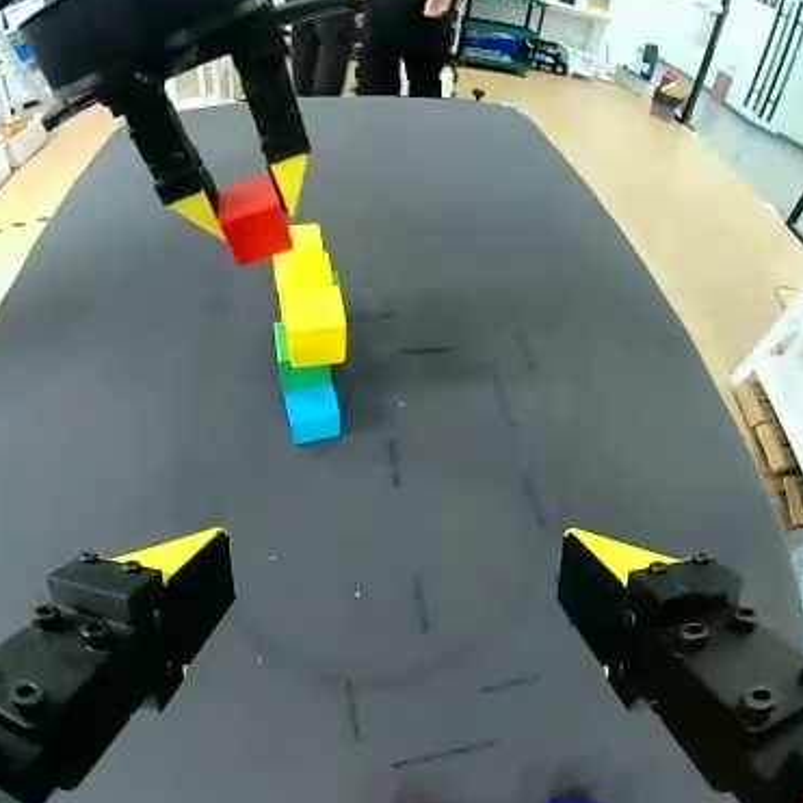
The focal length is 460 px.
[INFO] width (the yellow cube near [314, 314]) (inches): 1.2
